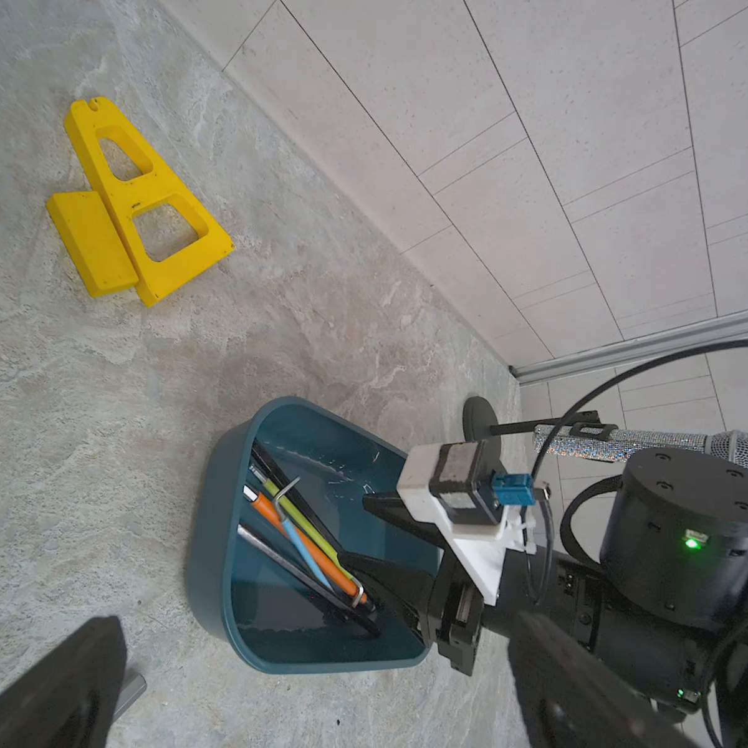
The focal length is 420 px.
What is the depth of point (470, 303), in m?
0.720
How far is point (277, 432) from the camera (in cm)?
34.4
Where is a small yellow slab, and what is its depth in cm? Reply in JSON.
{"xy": [90, 243], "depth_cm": 26.3}
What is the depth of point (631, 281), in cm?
64.6
